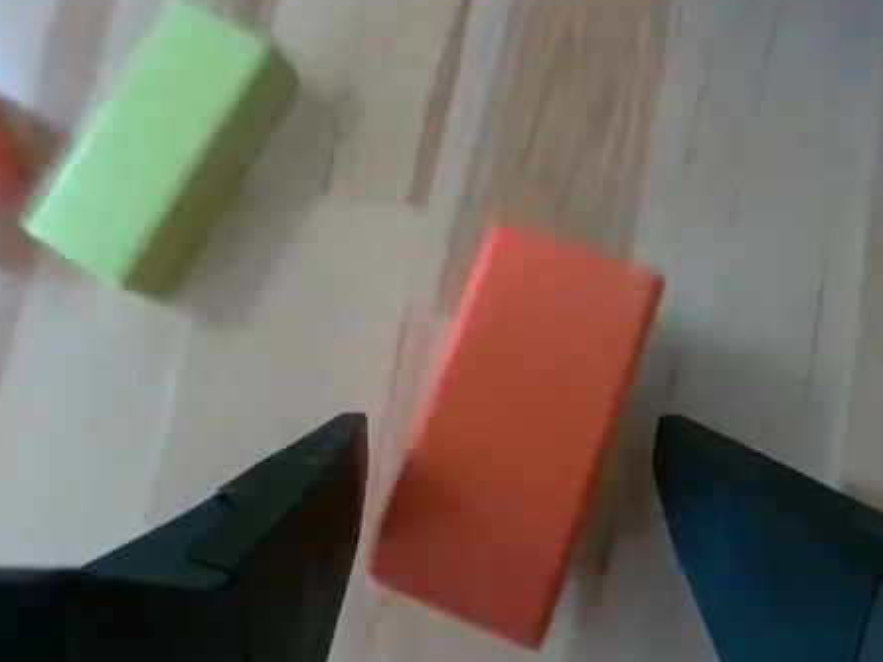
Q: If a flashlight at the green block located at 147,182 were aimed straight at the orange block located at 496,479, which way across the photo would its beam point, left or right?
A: Right
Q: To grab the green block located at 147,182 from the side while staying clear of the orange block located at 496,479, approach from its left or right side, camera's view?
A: Left
